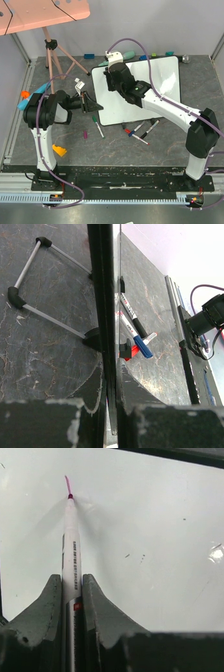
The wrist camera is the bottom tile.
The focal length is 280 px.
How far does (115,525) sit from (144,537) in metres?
0.021

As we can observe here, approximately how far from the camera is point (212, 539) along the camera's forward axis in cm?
18.2

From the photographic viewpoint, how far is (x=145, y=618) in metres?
0.227

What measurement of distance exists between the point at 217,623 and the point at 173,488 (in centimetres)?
10.7

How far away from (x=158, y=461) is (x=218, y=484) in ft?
0.117

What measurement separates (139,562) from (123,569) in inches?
0.52

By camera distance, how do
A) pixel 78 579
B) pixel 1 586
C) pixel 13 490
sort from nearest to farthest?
pixel 78 579 → pixel 13 490 → pixel 1 586

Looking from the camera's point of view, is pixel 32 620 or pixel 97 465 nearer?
pixel 32 620

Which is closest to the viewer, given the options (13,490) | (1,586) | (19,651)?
(19,651)

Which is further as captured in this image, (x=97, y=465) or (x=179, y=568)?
(x=179, y=568)

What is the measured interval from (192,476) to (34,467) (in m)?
0.097

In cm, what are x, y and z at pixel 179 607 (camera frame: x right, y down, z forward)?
(4.8, 3.4, 21.4)

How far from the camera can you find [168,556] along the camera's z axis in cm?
19.3

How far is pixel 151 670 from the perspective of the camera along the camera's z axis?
0.033 metres

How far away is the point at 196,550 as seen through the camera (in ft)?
0.614

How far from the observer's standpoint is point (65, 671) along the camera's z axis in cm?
8.9

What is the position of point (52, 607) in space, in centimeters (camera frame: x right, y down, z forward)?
(-2.1, 1.7, 9.7)

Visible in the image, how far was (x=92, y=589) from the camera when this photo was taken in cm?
11.9

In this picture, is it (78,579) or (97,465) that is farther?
(97,465)

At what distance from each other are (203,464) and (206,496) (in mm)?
19

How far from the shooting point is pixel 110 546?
0.644ft

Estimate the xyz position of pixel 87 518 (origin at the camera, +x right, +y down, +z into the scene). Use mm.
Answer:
(-17, -28, 188)

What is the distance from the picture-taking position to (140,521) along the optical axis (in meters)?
0.183
